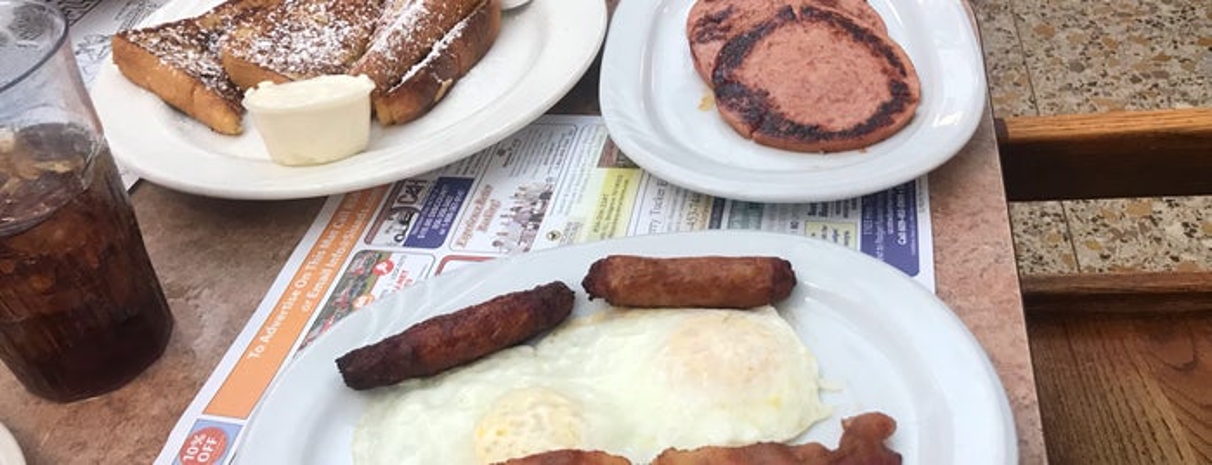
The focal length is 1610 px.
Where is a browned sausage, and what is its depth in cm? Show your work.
Position in the image: (456, 337)
Endpoints: (342, 377), (573, 297)
Size in the image = sqrt((573 - 342)^2 + (377 - 297)^2) = 244 px
Physical size: about 8.9 cm
Depth = focal length * physical size / size in the image = 1610 * 8.9 / 244 = 58.7 cm
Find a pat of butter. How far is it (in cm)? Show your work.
Position in the image: (312, 118)
Endpoints: (254, 122), (370, 115)
Size in the image = sqrt((370 - 254)^2 + (122 - 115)^2) = 116 px
Physical size: about 5.1 cm
Depth = focal length * physical size / size in the image = 1610 * 5.1 / 116 = 70.8 cm
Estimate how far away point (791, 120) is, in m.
0.699
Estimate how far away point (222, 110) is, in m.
0.749
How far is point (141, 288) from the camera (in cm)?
63.0
